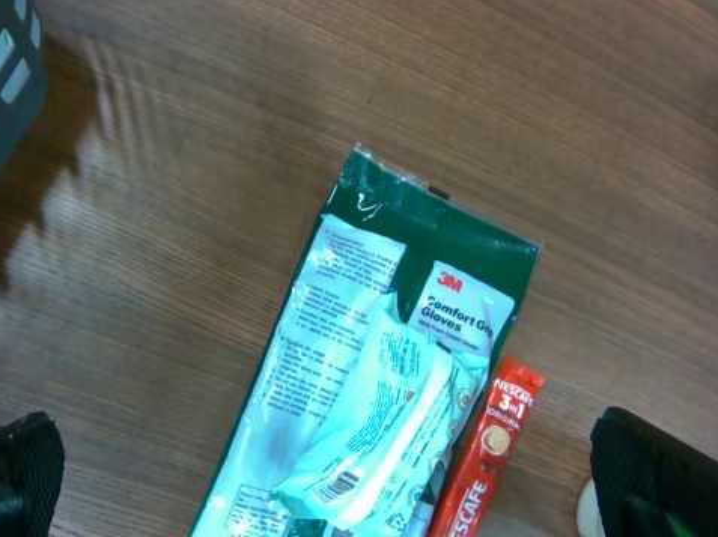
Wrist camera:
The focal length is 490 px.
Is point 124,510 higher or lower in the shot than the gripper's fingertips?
lower

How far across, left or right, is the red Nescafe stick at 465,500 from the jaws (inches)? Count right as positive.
3.0

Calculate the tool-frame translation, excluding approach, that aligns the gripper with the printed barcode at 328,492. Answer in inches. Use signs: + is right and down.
-0.2, 5.3

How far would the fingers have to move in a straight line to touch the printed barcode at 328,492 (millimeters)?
165

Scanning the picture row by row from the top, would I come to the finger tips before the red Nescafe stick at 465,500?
yes

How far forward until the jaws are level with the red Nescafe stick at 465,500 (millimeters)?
125

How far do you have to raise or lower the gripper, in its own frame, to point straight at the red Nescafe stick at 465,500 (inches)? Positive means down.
6.9

